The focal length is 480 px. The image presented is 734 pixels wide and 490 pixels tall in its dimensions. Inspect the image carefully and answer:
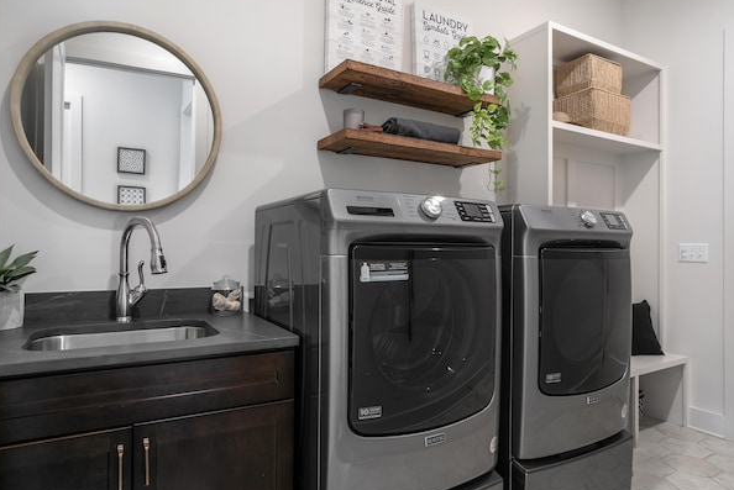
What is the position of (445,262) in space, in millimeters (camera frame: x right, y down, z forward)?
(253, 56, 1536)

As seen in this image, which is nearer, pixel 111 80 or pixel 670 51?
pixel 111 80

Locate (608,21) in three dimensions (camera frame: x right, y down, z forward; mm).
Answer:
(1713, -1586, 3395)

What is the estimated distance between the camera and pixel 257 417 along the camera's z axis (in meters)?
1.40

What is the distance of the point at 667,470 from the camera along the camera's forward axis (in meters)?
2.40

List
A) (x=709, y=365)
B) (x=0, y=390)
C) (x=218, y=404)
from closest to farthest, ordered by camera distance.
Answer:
(x=0, y=390) → (x=218, y=404) → (x=709, y=365)

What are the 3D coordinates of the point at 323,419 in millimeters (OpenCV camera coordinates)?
(-126, 498, 1360)

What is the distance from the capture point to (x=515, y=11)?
2870 millimetres

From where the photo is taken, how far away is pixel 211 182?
6.36 ft

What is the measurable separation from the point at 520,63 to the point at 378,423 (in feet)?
7.02

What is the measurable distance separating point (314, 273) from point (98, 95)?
1079 millimetres

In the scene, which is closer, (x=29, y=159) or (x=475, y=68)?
(x=29, y=159)

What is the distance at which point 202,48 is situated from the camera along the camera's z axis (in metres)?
1.92

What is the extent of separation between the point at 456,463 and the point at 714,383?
2.22 meters

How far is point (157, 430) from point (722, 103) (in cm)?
340

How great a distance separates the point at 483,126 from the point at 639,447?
2011 millimetres

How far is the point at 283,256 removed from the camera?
1676mm

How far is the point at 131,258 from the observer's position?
5.92 ft

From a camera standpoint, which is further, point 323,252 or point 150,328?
point 150,328

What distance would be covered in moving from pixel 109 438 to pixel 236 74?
1449 millimetres

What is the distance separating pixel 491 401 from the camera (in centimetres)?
165

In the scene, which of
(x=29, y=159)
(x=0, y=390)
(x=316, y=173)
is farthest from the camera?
(x=316, y=173)

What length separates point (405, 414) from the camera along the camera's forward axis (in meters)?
1.44
